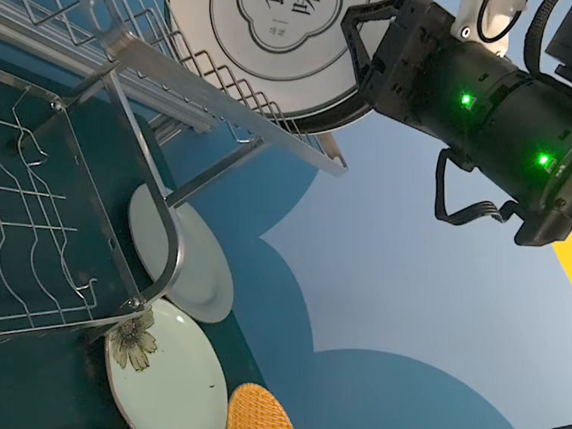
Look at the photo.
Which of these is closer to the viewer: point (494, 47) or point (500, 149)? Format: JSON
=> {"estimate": "point (500, 149)"}
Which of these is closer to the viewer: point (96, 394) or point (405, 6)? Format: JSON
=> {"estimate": "point (405, 6)"}
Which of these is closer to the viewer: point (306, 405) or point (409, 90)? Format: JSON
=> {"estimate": "point (409, 90)"}
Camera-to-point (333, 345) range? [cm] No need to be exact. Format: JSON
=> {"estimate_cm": 84}
